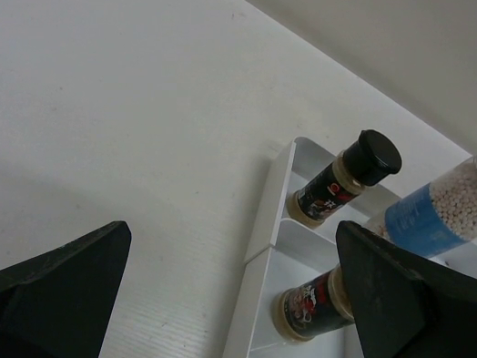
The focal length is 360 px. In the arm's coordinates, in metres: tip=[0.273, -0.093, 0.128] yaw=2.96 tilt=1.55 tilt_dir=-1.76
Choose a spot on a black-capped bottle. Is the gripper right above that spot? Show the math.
Black-capped bottle: at (360, 167)
Spot straight below the gripper: (145, 311)
Gap right in the image ≈ 0.118 m
Gap up in the image ≈ 0.101 m
Image right, in the arm's axes = (cos(yaw), sin(yaw)) = (cos(2.96), sin(2.96)) = (-0.984, 0.181)
Image up, in the arm's axes = (-sin(yaw), cos(yaw)) = (-0.181, -0.984)
Move = gap right · image right + gap up · image up = 0.118 · (-0.984, 0.181) + 0.101 · (-0.181, -0.984) = (-0.134, -0.078) m
Goal = tip + move = (0.273, -0.093) + (-0.134, -0.078) = (0.139, -0.171) m
Distance to move = √((-0.134)² + (-0.078)²) = 0.155 m
Lined up (within 0.02 m)? 0.155 ≥ 0.02, so no
